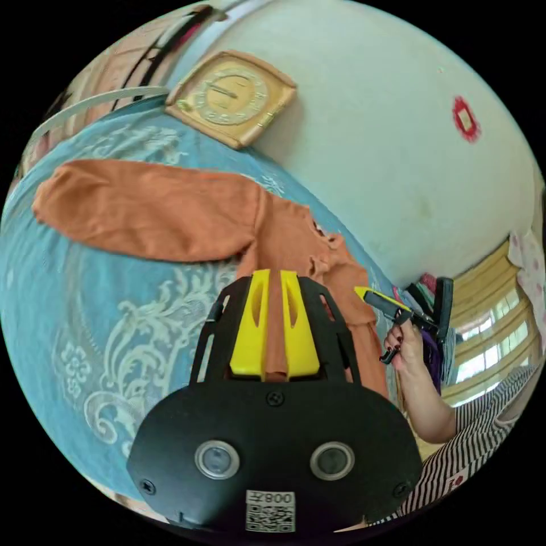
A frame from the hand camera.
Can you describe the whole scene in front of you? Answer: I'm looking through a round fisheye view at an orange long-sleeved garment laid out on a blue patterned bedspread, with a gold-toned clock near a pale wall. My black gripper with yellow fingers is over the garment. On the right, a person in a striped top is holding another black and yellow gripper.
What is the distance between the camera and the spread seen at (142, 207)? Answer: 7.9 inches.
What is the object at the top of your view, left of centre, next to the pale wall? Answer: It is a gold-toned clock with a round dial.
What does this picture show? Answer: It shows my black and yellow gripper above an orange garment spread on a blue patterned bed cover, while a person at the right holds a similar gripper.
